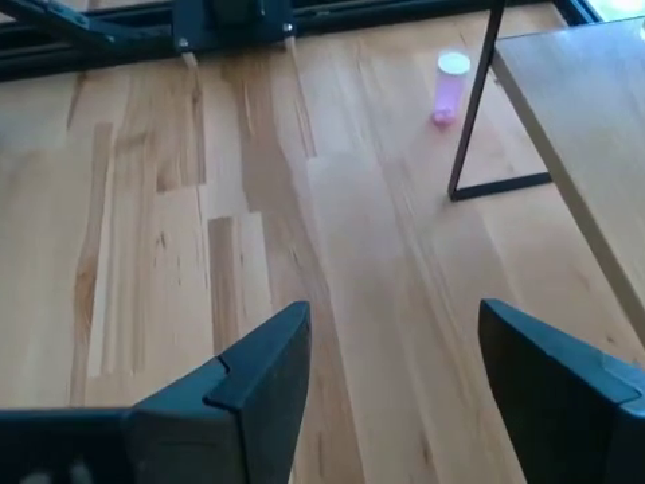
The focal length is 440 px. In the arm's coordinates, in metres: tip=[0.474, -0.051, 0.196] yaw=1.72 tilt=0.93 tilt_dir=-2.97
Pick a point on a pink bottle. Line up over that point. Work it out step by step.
Pink bottle: at (454, 65)
Where the gripper would land: (387, 442)
Offset right in the picture ~ 0.062 m
Offset up in the picture ~ 0.277 m
Picture right, in the arm's axes = (cos(yaw), sin(yaw)) = (cos(1.72), sin(1.72)) = (-0.149, 0.989)
Picture up, in the arm's axes = (-sin(yaw), cos(yaw)) = (-0.989, -0.149)
Move = offset right * picture right + offset up * picture up = 0.062 * (-0.149, 0.989) + 0.277 * (-0.989, -0.149) = (-0.283, 0.020) m
New position = tip + move = (0.474, -0.051) + (-0.283, 0.020) = (0.191, -0.031) m
Distance to move = sqrt((-0.283)**2 + 0.020**2) = 0.284 m
Already lined up (within 0.02 m)? 0.284 >= 0.02, so no
